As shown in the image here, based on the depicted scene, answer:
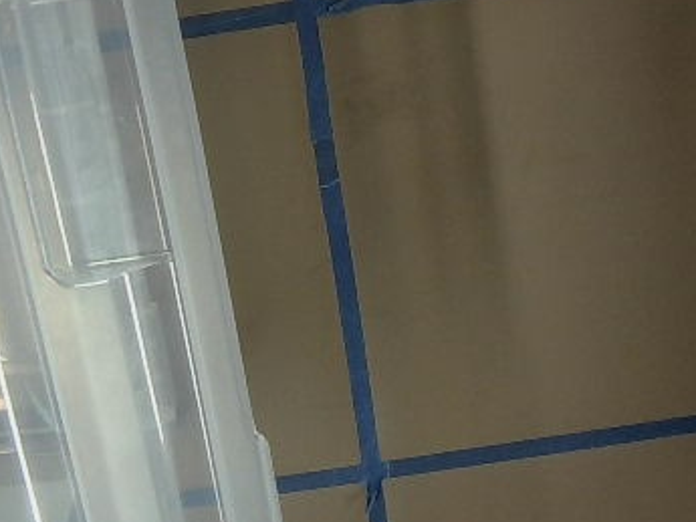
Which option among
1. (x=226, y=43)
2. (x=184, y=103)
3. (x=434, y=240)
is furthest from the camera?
(x=434, y=240)

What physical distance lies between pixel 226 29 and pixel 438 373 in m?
0.201

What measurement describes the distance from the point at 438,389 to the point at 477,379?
0.020m

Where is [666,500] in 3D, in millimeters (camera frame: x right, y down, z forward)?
(169, 127, 507)

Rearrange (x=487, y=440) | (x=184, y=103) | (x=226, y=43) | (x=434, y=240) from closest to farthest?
(x=184, y=103)
(x=226, y=43)
(x=434, y=240)
(x=487, y=440)

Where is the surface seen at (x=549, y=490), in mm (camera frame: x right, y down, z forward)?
(106, 121, 502)

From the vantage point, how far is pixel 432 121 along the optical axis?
44.8cm

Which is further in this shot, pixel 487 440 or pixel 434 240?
pixel 487 440

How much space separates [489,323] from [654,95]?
0.136 meters

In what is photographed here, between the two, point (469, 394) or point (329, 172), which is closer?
point (329, 172)

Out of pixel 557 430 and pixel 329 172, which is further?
pixel 557 430

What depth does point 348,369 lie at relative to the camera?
0.479m

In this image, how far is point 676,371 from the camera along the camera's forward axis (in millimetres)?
488

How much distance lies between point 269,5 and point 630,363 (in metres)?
0.255

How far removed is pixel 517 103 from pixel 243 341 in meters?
0.178

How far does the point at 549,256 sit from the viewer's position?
46.9 cm

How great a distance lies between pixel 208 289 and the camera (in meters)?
0.297

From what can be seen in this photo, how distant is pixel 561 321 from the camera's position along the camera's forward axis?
47.8 cm

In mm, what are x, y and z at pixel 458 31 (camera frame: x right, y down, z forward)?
(52, -108, 438)

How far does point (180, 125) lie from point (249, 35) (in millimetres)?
170

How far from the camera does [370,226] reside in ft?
1.509

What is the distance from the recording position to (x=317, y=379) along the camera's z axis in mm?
479

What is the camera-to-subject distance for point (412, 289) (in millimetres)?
469
